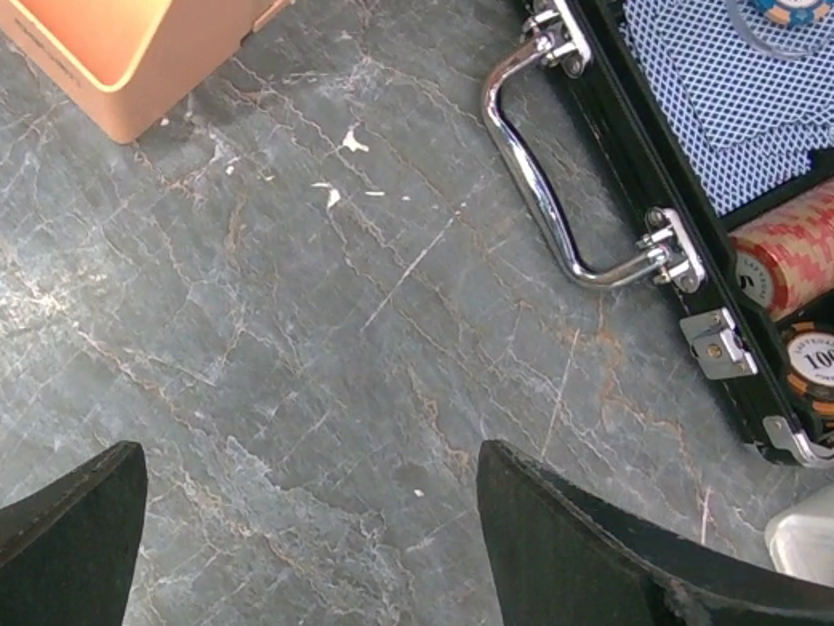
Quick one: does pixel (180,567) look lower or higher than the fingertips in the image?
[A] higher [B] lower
[B]

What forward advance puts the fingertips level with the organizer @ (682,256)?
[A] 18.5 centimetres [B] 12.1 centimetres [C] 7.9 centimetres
[B]

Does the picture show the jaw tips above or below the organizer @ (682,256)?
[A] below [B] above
[A]

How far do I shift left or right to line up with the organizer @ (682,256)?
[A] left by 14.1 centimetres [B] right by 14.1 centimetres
[B]

